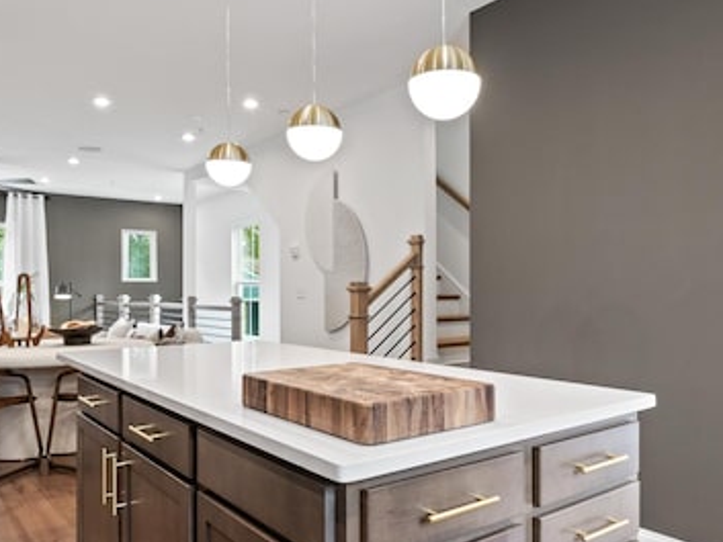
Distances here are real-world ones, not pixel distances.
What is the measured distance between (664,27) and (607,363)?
4.80 feet

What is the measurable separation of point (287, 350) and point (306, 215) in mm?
3710

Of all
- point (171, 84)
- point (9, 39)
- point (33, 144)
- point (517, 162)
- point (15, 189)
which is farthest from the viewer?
point (15, 189)

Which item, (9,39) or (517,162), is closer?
(517,162)

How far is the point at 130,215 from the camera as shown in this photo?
36.7 ft

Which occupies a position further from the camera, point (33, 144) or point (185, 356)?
point (33, 144)

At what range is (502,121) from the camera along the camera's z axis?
11.2ft

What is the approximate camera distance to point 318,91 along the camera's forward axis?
5.29 metres

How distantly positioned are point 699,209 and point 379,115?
3.25 m

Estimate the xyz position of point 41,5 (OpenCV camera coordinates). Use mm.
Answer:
(-1752, -1459, 3625)

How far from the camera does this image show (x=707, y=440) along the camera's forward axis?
251 centimetres

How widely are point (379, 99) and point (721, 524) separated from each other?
157 inches

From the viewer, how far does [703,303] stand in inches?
99.9

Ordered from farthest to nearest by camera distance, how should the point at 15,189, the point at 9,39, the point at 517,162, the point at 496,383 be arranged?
the point at 15,189 > the point at 9,39 > the point at 517,162 > the point at 496,383

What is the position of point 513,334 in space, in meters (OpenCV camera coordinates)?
(0.80, 0.33, 3.31)

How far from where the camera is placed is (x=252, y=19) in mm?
3832

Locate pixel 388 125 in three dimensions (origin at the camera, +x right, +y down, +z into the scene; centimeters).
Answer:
(23, -119, 529)

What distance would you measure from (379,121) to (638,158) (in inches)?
115

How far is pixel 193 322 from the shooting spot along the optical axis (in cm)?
766

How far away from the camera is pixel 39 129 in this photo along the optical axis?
643cm

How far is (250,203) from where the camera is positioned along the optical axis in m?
10.00

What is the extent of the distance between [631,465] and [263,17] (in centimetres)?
323
